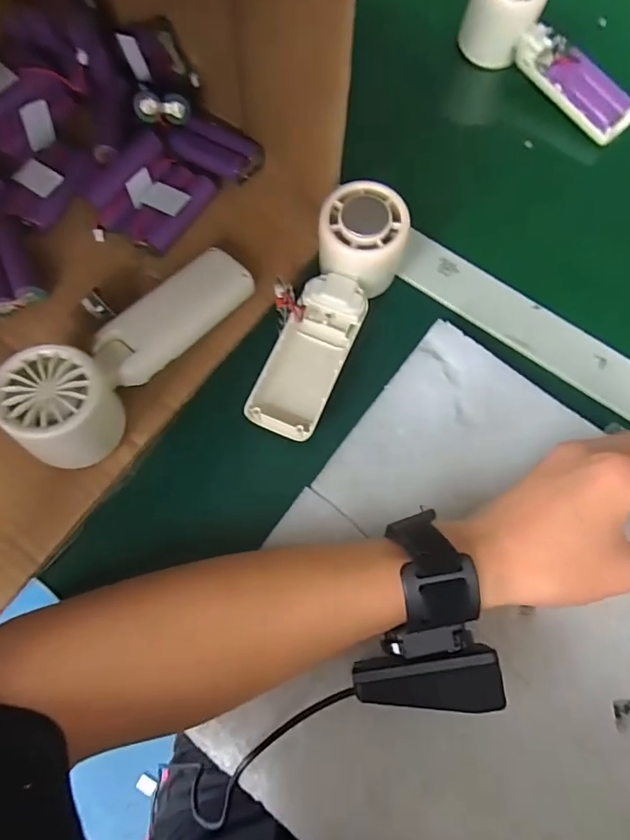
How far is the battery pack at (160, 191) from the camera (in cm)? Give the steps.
Edges: (163, 144), (99, 226)
Physical size ≈ 7.3 cm
Size in pixels = sqrt((163 - 99)^2 + (226 - 144)^2) = 104 px
Focal length ≈ 490 px
Distance = focal length * physical size / size in pixels = 490 * 7.3 / 104 = 34.4 cm
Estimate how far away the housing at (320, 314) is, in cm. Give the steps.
Edges: (380, 183), (282, 436)
Physical size ≈ 17.8 cm
Size in pixels = sqrt((380 - 282)^2 + (436 - 183)^2) = 271 px
Distance = focal length * physical size / size in pixels = 490 * 17.8 / 271 = 32.2 cm
